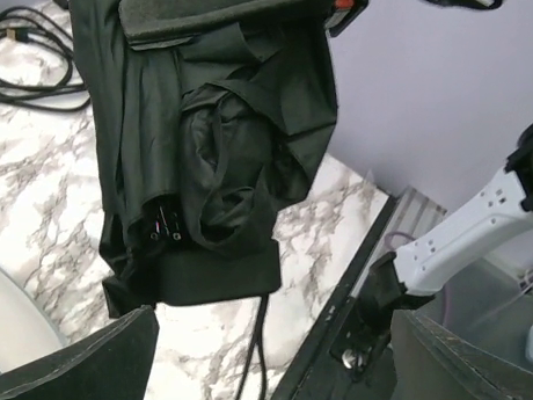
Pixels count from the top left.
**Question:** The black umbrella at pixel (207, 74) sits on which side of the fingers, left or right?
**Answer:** From the hand's current position, the black umbrella at pixel (207, 74) is to the left.

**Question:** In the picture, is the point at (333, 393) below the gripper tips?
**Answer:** Yes.

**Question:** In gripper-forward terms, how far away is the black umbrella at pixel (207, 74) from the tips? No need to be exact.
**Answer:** The approach depth from the fingertips to the black umbrella at pixel (207, 74) is about 9 centimetres.

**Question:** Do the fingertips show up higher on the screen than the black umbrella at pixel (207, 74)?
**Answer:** No.

